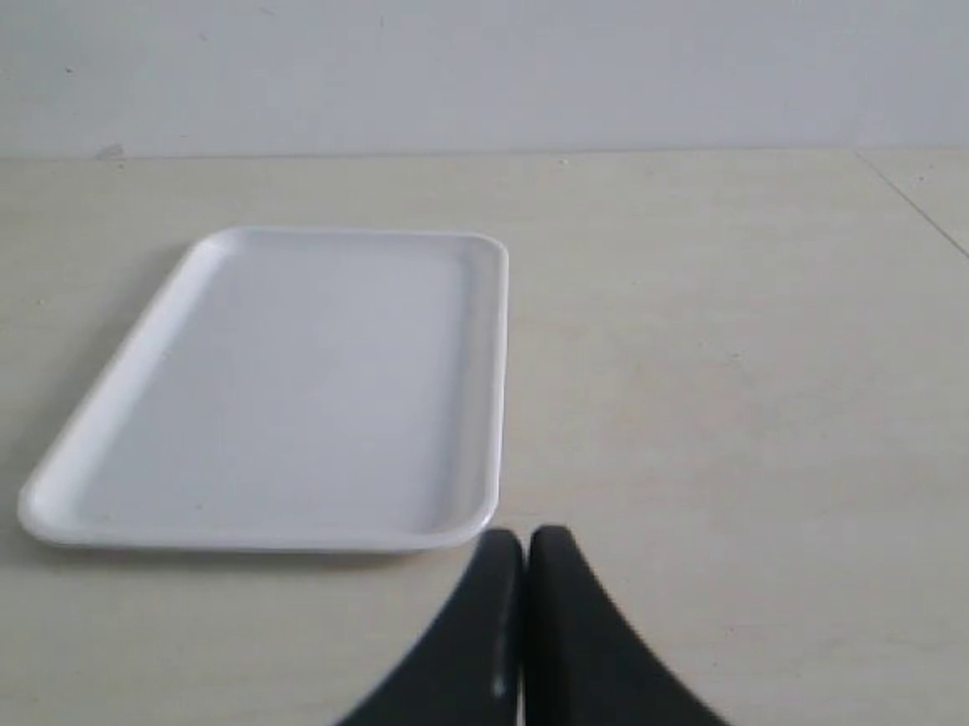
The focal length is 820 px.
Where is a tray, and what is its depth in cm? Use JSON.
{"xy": [298, 400], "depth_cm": 40.8}
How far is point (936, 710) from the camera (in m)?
0.29
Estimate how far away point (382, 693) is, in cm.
7.5
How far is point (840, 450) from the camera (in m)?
0.39
